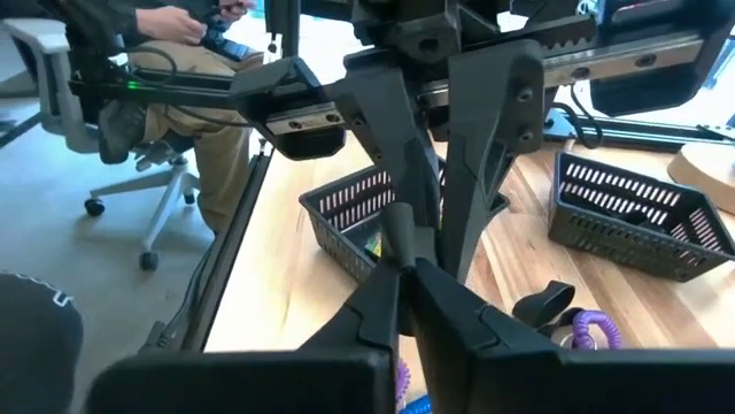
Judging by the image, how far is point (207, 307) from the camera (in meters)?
0.28

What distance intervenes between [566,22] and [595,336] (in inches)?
10.45

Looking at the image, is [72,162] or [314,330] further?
[72,162]

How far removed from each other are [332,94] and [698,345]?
1.184 feet

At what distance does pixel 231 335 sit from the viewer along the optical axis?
26.2cm

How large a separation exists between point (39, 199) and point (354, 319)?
1936mm

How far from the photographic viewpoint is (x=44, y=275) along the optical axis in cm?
120.8

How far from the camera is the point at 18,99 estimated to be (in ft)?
6.65

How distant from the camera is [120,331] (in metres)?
1.10

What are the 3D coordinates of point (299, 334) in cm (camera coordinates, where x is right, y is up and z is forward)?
(-5.5, -9.2, 26.9)

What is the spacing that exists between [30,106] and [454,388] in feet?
9.01

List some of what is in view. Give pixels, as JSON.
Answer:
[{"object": "wheeled chair", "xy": [68, 97]}]

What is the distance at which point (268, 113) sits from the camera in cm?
17.7

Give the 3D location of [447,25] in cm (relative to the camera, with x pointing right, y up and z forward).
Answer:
(2.6, 6.6, 13.6)

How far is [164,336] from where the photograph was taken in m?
0.22

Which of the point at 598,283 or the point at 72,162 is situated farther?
the point at 72,162

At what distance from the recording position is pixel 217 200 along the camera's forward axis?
1154 millimetres
